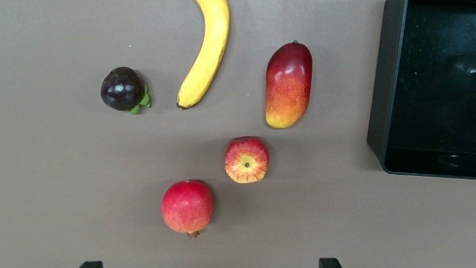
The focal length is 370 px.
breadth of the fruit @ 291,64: 2.4 inches.
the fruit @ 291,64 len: 4.6 inches.
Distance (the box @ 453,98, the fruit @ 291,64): 10.2 inches.
